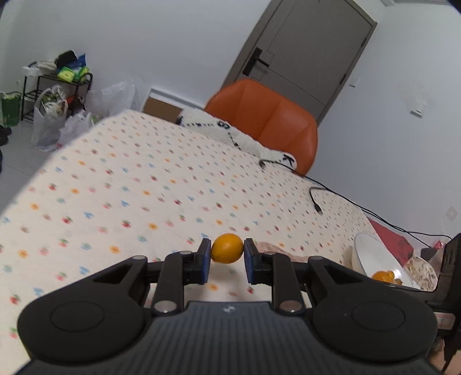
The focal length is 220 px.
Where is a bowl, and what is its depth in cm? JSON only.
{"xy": [374, 255], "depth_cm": 33.5}
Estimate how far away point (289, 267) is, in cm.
8.9
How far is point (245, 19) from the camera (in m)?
1.157
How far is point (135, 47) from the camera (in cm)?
118.9
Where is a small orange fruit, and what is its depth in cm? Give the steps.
Location: (227, 247)
Edges: (227, 233), (227, 264)
Size in the image = 264 - 233 = 31 px
Actual size ≈ 2.2 cm
Depth = focal length * actual size / size in the image = 220 * 2.2 / 31 = 15.6 cm
